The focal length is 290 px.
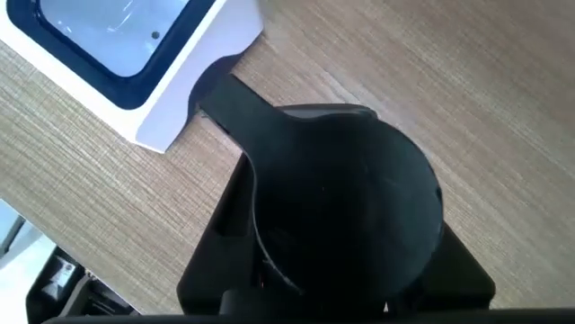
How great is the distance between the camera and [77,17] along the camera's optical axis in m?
0.142

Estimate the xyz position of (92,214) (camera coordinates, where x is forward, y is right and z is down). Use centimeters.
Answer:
(20.0, -13.3, 3.8)

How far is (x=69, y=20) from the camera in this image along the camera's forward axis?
0.467 ft

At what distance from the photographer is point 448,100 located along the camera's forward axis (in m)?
0.201

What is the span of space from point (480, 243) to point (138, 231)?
233 mm

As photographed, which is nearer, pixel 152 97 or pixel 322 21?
pixel 152 97

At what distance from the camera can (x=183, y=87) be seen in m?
0.154

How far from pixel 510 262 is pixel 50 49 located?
0.989 feet

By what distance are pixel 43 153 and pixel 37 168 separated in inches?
0.45

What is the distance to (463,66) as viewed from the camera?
0.202 metres

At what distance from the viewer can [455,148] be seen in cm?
20.0

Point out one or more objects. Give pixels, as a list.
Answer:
- black round container (341, 207)

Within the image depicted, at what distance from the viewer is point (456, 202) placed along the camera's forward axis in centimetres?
19.9

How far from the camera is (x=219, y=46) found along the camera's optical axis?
0.157m

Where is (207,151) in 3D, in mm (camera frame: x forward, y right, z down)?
(200, -54, -6)

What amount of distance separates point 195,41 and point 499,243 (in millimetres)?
227

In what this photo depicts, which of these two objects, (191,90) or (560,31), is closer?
(191,90)
